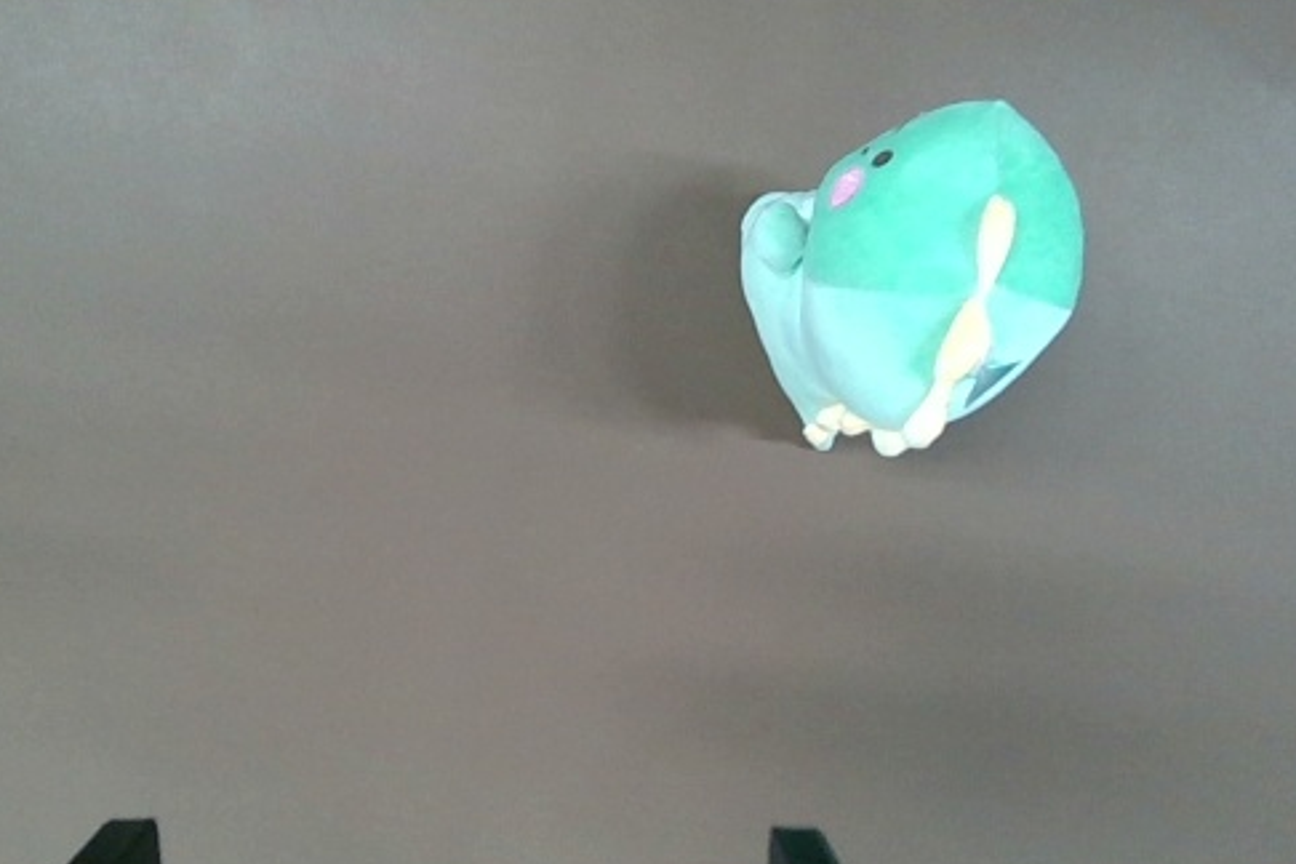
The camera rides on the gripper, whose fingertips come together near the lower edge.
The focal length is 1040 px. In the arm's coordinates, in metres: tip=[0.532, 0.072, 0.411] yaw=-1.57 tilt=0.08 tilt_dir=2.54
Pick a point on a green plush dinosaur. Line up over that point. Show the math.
Green plush dinosaur: pixel (918, 276)
Where the gripper would land: (550, 446)
Gap right in the picture ≈ 0.141 m
Gap up in the picture ≈ 0.089 m
Picture right, in the arm's axes = (cos(yaw), sin(yaw)) = (cos(-1.57), sin(-1.57)) = (0.001, -1.000)
Picture up, in the arm's axes = (-sin(yaw), cos(yaw)) = (1.000, 0.001)
Move = gap right * picture right + gap up * picture up = 0.141 * (0.001, -1.000) + 0.089 * (1.000, 0.001) = (0.089, -0.141) m
Goal = tip + move = (0.532, 0.072) + (0.089, -0.141) = (0.621, -0.069) m
Length of the move = sqrt(0.089^2 + (-0.141)^2) = 0.167 m
Lined up before the move (within 0.02 m)? 0.167 >= 0.02, so no
